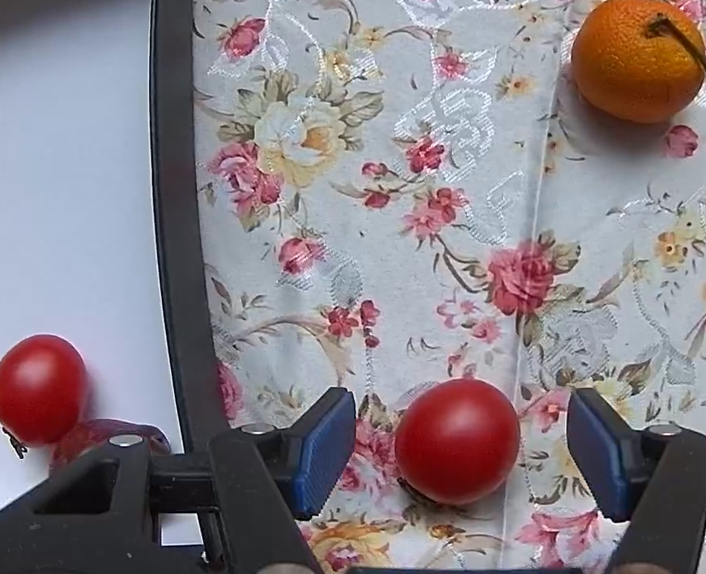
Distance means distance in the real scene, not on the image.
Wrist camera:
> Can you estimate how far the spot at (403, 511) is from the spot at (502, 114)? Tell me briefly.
Roughly 12.6 cm in a straight line.
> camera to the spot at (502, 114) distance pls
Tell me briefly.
Approximately 18.1 cm.
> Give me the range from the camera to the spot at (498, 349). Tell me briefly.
Depth: 17.5 cm.
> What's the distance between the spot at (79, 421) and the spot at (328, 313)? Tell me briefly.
Roughly 8.8 cm.
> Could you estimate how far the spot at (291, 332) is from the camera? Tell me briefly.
About 18.2 cm from the camera.
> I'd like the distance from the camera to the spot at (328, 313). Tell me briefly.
Looks like 18.2 cm.
